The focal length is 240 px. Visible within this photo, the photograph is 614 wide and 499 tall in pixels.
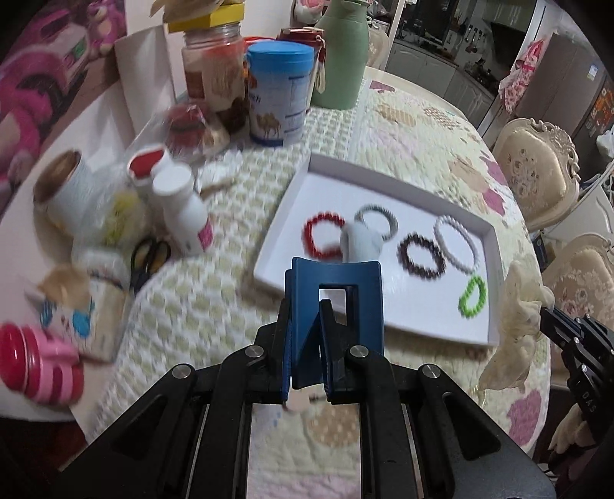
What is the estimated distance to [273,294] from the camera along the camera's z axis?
25.7cm

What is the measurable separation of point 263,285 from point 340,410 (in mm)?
156

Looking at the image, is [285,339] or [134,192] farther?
[134,192]

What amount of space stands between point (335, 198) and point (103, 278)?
0.327m

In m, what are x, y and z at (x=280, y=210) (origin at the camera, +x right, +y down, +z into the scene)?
(-0.027, -0.048, 0.276)

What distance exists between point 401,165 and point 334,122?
16.7 cm

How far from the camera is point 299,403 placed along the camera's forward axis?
0.200m

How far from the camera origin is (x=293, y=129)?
0.361 metres

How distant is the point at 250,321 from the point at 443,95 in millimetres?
3876

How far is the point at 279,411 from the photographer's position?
197 millimetres

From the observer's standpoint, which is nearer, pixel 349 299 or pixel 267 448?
pixel 349 299

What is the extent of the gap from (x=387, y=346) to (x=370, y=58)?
160.4cm

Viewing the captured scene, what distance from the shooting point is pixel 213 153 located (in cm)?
32.4

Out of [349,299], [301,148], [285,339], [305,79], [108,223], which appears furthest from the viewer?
[301,148]

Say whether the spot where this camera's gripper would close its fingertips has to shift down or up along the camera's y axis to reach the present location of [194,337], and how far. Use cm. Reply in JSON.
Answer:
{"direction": "down", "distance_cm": 5.8}

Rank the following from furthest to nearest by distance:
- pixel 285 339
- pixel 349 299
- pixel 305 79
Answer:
pixel 305 79
pixel 349 299
pixel 285 339

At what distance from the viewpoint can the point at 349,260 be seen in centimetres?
24.0

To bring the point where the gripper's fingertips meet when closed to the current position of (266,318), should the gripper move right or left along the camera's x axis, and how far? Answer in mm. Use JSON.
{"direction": "left", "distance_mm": 39}

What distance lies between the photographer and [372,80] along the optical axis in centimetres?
63.5

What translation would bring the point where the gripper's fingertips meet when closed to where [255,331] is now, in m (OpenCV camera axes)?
(-0.051, 0.050, 0.104)

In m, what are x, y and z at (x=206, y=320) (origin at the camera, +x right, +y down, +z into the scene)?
(-0.104, 0.074, 0.231)

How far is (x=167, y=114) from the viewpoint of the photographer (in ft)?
0.866

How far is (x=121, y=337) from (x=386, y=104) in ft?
2.453

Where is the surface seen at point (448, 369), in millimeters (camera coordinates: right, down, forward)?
(182, 148, 228)

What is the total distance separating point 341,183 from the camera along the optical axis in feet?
1.139

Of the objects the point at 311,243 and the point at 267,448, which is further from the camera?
the point at 311,243

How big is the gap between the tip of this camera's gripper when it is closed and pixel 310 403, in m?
0.142
